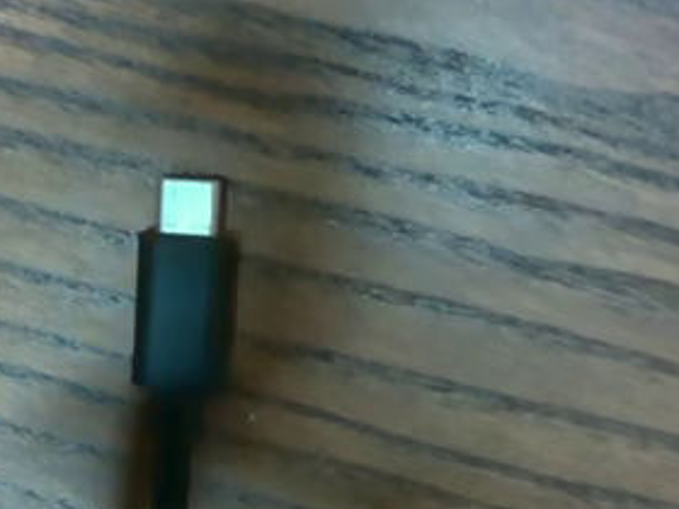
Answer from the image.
### At what distance from the camera does the surface at <93, 265> appear, in centimeters? Answer in a sentence.
Its depth is about 10.3 cm.

### How far is the surface at <292, 175> from where the picture was taken, in centimeters? Tell me briefly.
10.5 cm or so.

### Length of the straight line joining the surface at <112, 422> and the surface at <112, 20>, in centimeters? Tell me briefly.
5.4 cm or so.

### Distance from the surface at <343, 309> to the surface at <93, 265>, in centimeters? Tell me briefly.
About 3.4 cm.

### Could you estimate how far the surface at <112, 422> is from the camera, in centimeters? Tell me briefly.
10.6 cm, roughly.

### How much distance separates the camera from the surface at <418, 464>, in centimeters? Tell me briefly.
11.1 cm.

### The surface at <112, 20> — depth, in centimeters? Answer in a sentence.
It's roughly 10.0 cm from the lens.

